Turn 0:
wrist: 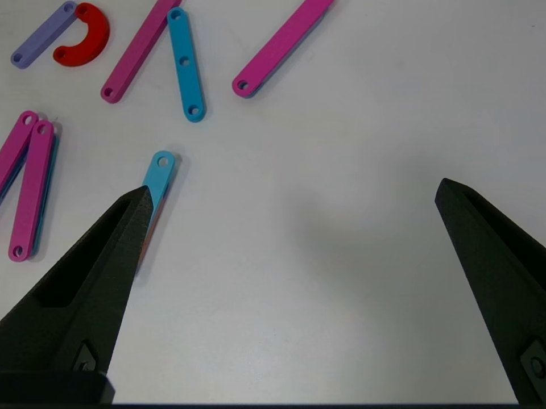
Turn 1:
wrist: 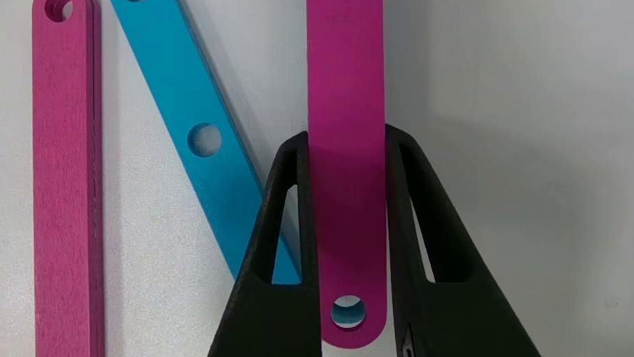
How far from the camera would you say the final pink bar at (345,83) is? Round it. 11 cm
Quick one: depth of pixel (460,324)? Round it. 8 cm
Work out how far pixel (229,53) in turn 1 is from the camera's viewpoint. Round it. 14 cm
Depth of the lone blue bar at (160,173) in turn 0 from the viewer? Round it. 31 cm
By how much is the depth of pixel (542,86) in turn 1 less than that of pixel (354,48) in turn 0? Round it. 20 cm
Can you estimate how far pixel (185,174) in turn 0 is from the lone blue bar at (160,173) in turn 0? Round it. 2 cm
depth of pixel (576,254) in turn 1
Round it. 13 cm
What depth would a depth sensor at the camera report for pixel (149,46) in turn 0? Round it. 35 cm
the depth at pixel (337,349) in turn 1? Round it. 13 cm
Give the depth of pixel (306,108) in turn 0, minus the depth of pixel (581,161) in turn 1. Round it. 19 cm
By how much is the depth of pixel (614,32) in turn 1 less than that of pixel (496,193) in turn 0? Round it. 16 cm
